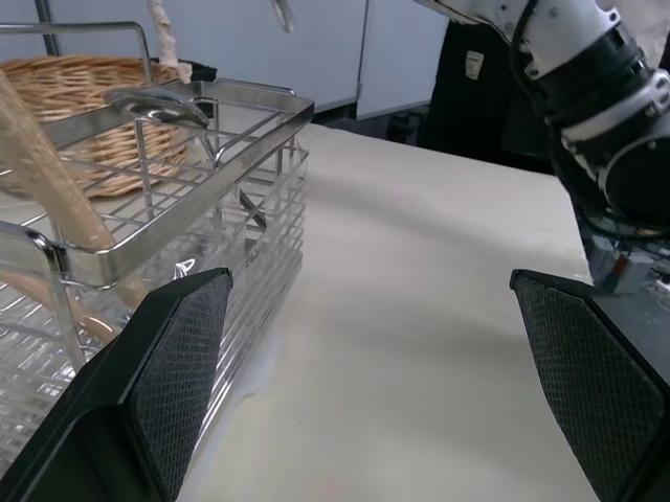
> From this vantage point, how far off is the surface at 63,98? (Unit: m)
0.360 metres.
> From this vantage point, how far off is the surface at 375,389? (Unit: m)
0.246 metres.
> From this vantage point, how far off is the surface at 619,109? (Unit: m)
0.241 metres.
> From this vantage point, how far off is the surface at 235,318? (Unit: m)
0.218 metres.
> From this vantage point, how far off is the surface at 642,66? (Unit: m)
0.236 metres.
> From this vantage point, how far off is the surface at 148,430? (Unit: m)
0.060 metres.
